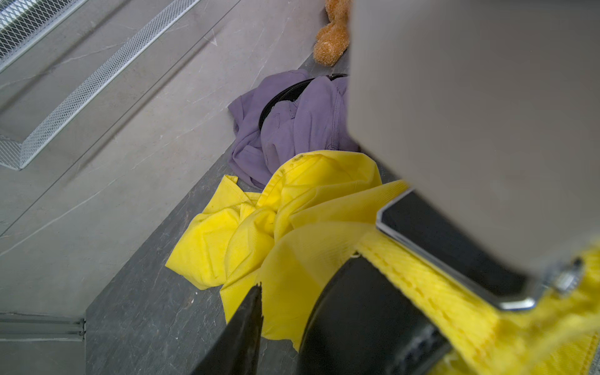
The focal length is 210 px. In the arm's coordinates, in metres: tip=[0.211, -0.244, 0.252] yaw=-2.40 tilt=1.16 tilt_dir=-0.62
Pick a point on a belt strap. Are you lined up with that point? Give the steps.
Belt strap: pixel (357, 325)
Spot straight below the gripper: (379, 328)
Gap right in the picture ~ 0.032 m (measured parallel to the ground, though from here the point appears left of the landing spot)
Gap up in the picture ~ -0.013 m
Picture right, in the arm's axes = (cos(yaw), sin(yaw)) = (cos(-2.40), sin(-2.40)) = (-0.737, -0.675)
Picture up, in the arm's axes = (-sin(yaw), cos(yaw)) = (0.675, -0.737)
Move = gap right * picture right + gap up * picture up = 0.032 * (-0.737, -0.675) + (-0.013) * (0.675, -0.737) = (-0.032, -0.012) m
New position = tip + move = (0.211, -0.244) + (-0.032, -0.012) = (0.179, -0.256) m
Distance to move = sqrt((-0.032)**2 + (-0.012)**2) = 0.034 m
Lined up (within 0.02 m)? 0.034 >= 0.02, so no
